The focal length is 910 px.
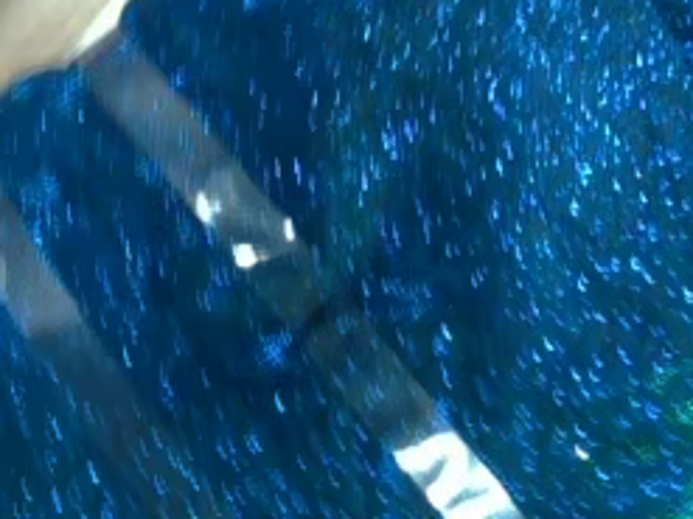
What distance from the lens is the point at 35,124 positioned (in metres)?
0.185

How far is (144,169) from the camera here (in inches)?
7.23

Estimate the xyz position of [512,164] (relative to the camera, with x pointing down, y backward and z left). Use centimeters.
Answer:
(-1.9, -18.2, -3.2)

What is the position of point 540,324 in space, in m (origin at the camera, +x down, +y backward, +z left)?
(0.012, -0.186, -0.037)

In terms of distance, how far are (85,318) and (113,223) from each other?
0.83 inches

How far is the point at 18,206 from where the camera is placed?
7.31 inches

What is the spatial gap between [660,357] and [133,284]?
0.349 feet

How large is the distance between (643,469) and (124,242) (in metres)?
0.114

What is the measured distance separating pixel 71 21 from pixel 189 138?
0.061 m

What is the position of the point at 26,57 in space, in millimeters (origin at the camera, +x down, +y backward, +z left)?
(-50, -217, 80)

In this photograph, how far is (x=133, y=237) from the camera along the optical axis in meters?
0.185

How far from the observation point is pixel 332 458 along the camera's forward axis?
192 mm

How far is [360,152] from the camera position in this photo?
0.595ft

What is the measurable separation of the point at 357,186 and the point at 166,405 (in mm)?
61

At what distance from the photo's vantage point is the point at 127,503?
19.4 centimetres

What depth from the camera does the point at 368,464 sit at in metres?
0.192

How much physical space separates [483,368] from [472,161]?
4.1 centimetres

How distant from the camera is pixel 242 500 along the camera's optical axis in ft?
0.637
